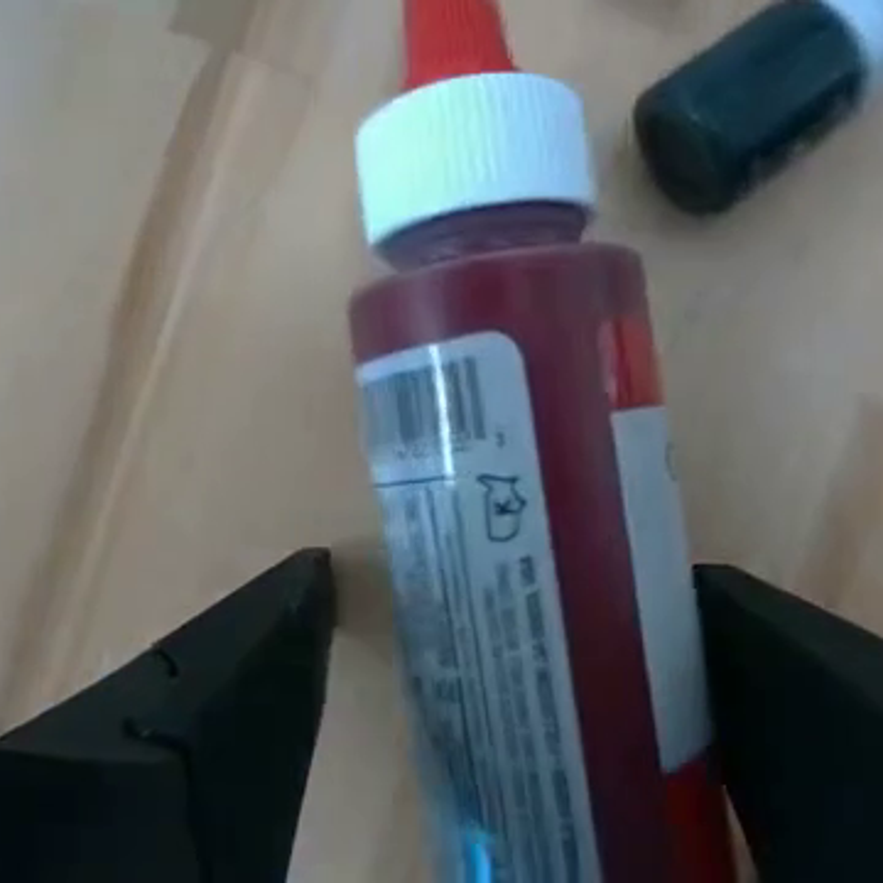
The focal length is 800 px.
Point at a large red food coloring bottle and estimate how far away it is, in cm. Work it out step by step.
Location: (506, 347)
Edge pixels: (374, 472), (667, 425)
Span in pixels = sqrt((667 - 374)**2 + (472 - 425)**2) = 297 px
Actual span ~ 3.1 cm
Distance = focal length * actual span / span in pixels = 800 * 3.1 / 297 = 8.4 cm
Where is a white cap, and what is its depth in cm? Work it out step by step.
Location: (472, 143)
Edge pixels: (359, 170), (587, 132)
Span in pixels = sqrt((587 - 359)**2 + (170 - 132)**2) = 231 px
Actual span ~ 2.5 cm
Distance = focal length * actual span / span in pixels = 800 * 2.5 / 231 = 8.7 cm
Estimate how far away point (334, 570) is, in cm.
11.0
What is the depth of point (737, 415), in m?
0.111
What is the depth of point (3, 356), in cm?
11.0
